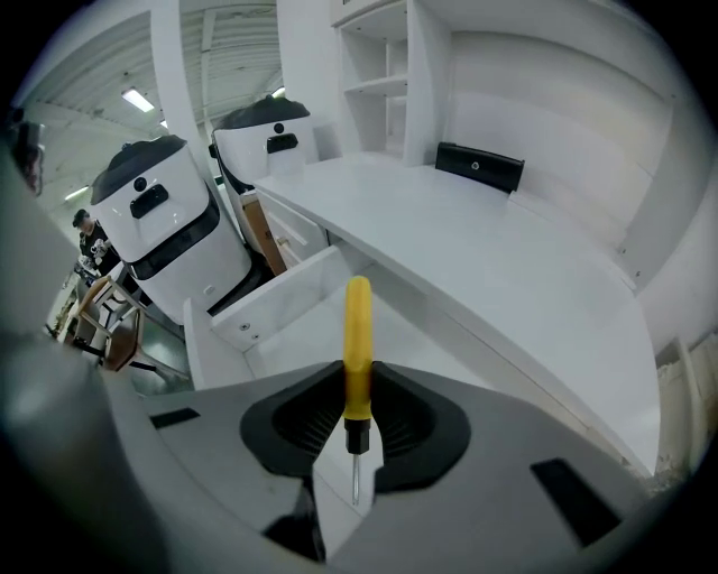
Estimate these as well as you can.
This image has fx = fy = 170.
[request] what depth is the spot at pixel (494, 233) at
(Unit: cm) Reply in plain English.
[reply] The camera sees the spot at pixel (494, 233) at a depth of 19.6 centimetres.
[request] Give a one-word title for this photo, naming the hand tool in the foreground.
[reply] Screwdriver
[request] Checking: how far is the screwdriver at (357, 335) from my camera right now in cm? Reply in plain English.
[reply] The camera sees the screwdriver at (357, 335) at a depth of 10.7 centimetres.
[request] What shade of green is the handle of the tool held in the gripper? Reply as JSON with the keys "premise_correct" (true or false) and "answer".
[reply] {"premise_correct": false, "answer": "The handle is yellow, not green."}
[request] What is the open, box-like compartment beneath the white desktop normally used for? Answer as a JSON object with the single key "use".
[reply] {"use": "storing things"}
